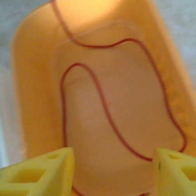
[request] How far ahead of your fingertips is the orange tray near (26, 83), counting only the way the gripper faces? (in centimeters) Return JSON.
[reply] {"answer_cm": 11.7}
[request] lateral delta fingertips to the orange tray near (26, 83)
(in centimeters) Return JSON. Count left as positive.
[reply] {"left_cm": 9.8}
